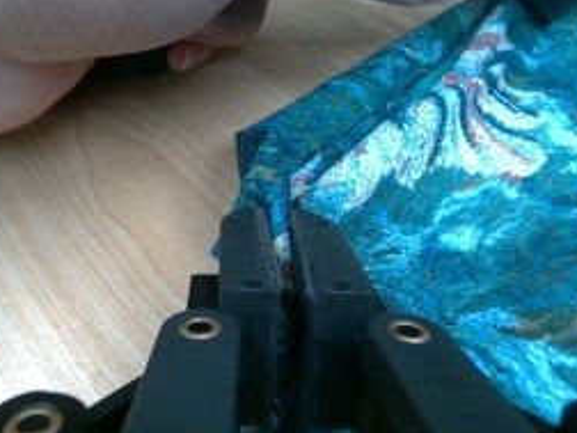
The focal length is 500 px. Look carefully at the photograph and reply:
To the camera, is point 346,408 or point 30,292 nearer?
point 346,408

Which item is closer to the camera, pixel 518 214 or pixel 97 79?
pixel 518 214

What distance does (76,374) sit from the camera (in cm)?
10.1

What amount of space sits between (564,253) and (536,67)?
0.222ft

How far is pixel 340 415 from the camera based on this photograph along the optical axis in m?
0.07

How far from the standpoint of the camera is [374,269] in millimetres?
93

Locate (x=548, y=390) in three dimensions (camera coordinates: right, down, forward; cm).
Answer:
(4.0, 2.7, 8.3)

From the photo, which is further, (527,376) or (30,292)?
(30,292)

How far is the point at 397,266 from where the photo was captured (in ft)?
0.31

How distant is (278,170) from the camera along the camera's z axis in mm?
111

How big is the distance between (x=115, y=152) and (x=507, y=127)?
0.10m

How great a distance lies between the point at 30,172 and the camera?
12.9cm

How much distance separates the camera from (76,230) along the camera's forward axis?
0.12 meters

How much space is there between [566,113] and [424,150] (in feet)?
0.16

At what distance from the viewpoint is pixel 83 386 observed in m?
0.10

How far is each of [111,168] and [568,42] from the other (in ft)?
0.44

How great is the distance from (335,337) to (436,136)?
58 mm

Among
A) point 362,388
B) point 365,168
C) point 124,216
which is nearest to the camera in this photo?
point 362,388

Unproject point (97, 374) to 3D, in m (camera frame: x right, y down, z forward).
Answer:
(-0.041, 0.034, 0.102)

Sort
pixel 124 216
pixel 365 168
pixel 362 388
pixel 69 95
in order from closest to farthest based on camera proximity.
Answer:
1. pixel 362 388
2. pixel 365 168
3. pixel 124 216
4. pixel 69 95

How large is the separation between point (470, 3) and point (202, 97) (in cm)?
9.2

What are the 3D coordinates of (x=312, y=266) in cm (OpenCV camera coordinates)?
(0.4, 0.8, 8.0)

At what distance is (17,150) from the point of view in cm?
13.2
